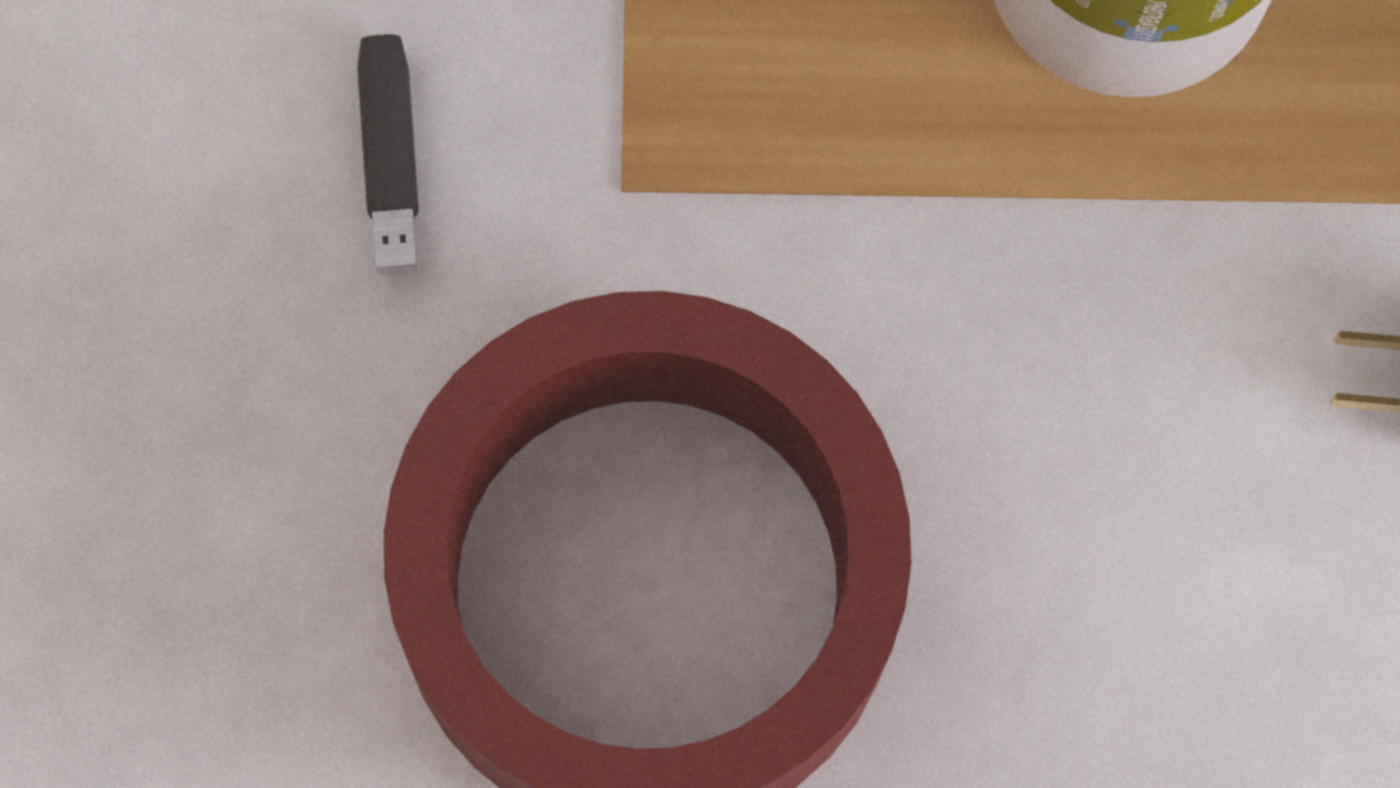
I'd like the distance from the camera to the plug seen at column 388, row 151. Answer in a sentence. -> The plug seen at column 388, row 151 lies at roughly 82.3 centimeters from the camera.
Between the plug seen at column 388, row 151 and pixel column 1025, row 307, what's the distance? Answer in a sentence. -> Between the plug seen at column 388, row 151 and pixel column 1025, row 307, the distance is 13.3 centimeters.
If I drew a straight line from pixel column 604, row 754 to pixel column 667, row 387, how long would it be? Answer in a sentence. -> The distance from pixel column 604, row 754 to pixel column 667, row 387 is 8.4 centimeters.
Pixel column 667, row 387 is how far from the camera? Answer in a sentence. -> The camera is separated from pixel column 667, row 387 by 81.1 centimeters.
